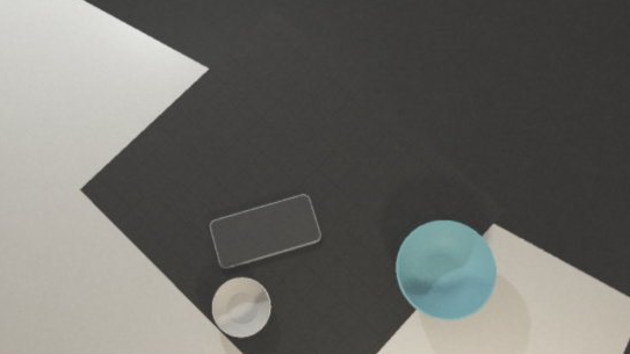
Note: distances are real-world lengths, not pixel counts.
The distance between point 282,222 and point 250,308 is 5.4 in.
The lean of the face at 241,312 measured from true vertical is 90°.
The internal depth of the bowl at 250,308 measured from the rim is 0.9 in.
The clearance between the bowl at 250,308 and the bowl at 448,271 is 7.4 in.
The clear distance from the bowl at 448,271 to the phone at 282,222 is 4.8 in.
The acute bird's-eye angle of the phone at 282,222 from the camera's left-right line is 17°.
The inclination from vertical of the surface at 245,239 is 90°.
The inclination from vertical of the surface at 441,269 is 90°.
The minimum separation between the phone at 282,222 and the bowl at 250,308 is 0.9 in.
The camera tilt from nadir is 15°.
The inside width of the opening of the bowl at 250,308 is 3.2 in.
